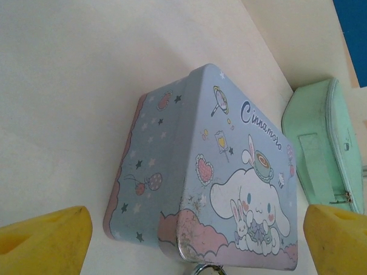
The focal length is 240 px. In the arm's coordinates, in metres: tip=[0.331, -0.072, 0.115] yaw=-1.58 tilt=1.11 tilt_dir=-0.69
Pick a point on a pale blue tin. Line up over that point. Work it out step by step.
Pale blue tin: at (241, 178)
Spot straight below the gripper: (76, 214)
Error right in the picture: about 0.079 m
Error up in the picture: about 0.025 m
Picture right, in the arm's axes = (cos(yaw), sin(yaw)) = (cos(-1.58), sin(-1.58)) = (-0.009, -1.000)
Picture up, in the arm's axes = (-sin(yaw), cos(yaw)) = (1.000, -0.009)
Move = error right * picture right + error up * picture up = 0.079 * (-0.009, -1.000) + 0.025 * (1.000, -0.009) = (0.024, -0.079) m
Target = tip + move = (0.331, -0.072) + (0.024, -0.079) = (0.355, -0.151) m
Distance to move = sqrt(0.024^2 + (-0.079)^2) = 0.083 m
Lined up before the move (within 0.02 m)? 0.083 >= 0.02, so no
